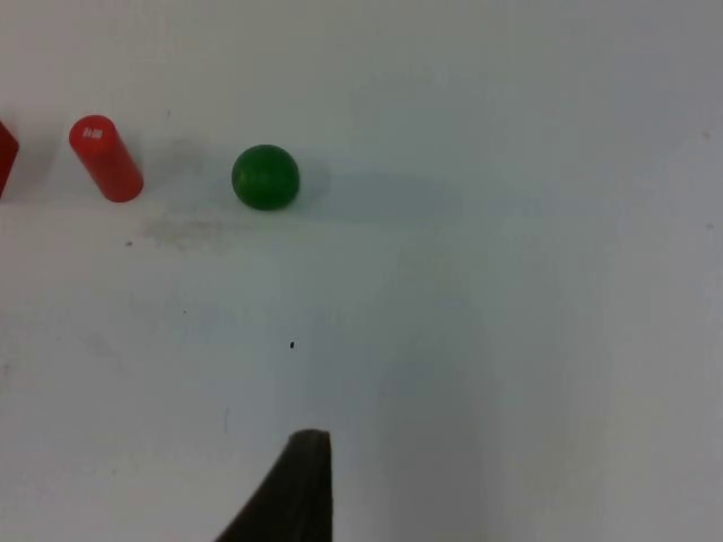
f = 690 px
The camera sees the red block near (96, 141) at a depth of 0.417 m.
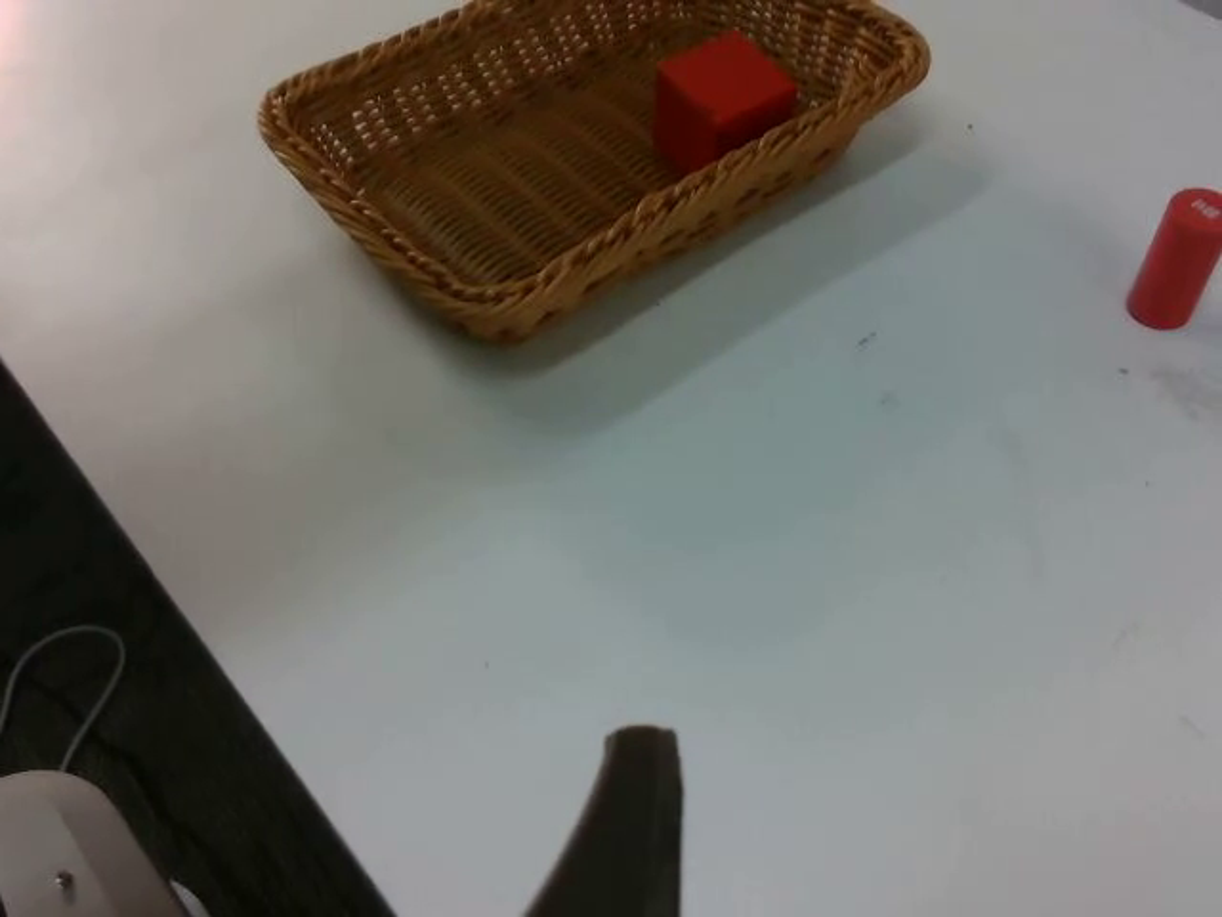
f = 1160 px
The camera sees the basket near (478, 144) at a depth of 0.611 m.
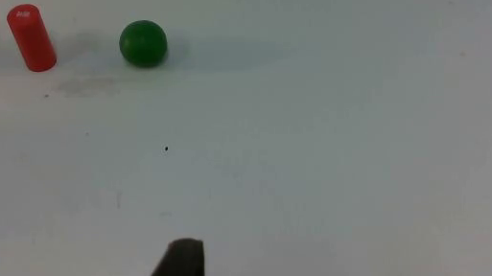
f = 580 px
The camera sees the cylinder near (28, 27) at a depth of 0.512 m.
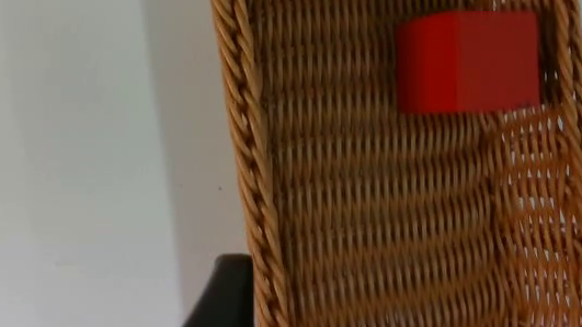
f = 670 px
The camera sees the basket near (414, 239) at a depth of 0.365 m.
